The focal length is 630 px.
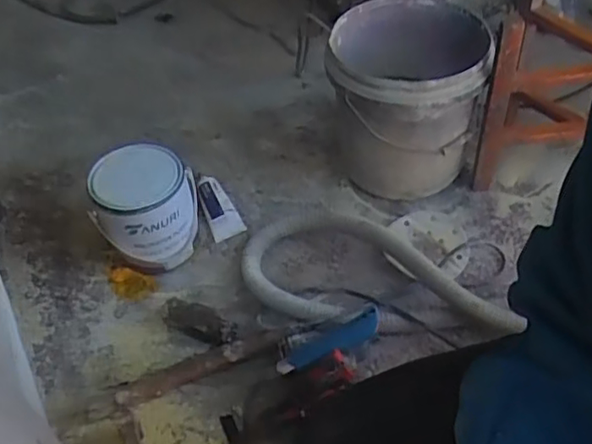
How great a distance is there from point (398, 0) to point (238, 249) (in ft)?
1.66

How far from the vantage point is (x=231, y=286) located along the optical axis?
101.6cm

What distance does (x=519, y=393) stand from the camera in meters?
0.40

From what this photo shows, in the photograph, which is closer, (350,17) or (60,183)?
(350,17)

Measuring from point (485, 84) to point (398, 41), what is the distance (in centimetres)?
19.5

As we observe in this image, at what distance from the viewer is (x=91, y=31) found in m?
1.60

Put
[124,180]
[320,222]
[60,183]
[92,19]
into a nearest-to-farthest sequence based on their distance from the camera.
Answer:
[124,180] < [320,222] < [60,183] < [92,19]

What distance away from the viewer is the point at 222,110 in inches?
53.53

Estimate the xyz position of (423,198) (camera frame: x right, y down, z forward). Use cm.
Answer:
(22.4, -4.2, 110.8)

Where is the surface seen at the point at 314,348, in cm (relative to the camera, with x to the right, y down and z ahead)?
(2.5, 17.0, 85.7)

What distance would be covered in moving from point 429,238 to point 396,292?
124 millimetres

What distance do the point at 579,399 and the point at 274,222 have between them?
71.6 centimetres

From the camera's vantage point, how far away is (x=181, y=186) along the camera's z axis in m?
0.98

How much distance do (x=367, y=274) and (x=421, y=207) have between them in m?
0.17

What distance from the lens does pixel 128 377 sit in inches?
36.40

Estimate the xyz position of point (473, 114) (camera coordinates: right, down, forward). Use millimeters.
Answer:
(286, -173, 1013)

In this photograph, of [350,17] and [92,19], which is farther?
[92,19]

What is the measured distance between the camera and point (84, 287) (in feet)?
3.40

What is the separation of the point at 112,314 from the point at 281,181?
376 millimetres

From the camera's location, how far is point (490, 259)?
1021mm

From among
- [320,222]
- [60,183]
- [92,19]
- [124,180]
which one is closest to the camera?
[124,180]

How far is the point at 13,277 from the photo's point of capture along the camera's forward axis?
106.4cm
